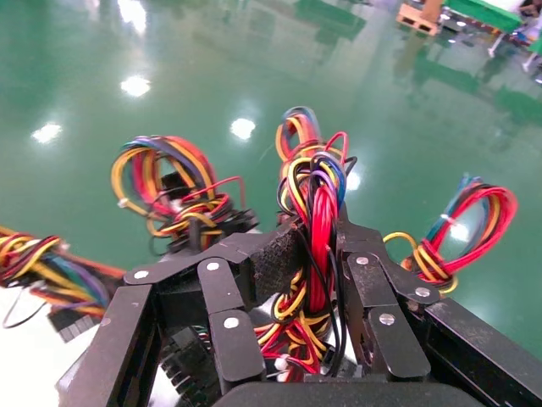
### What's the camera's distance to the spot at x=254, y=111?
approximately 2.19 m

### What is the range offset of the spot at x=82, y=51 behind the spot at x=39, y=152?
approximately 0.60 m

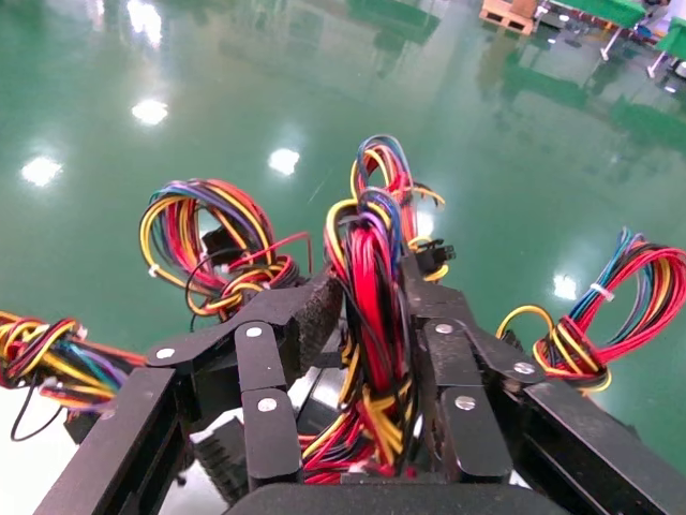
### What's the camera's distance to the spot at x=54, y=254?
approximately 1.41 m

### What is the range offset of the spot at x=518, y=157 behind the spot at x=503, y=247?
approximately 0.59 m

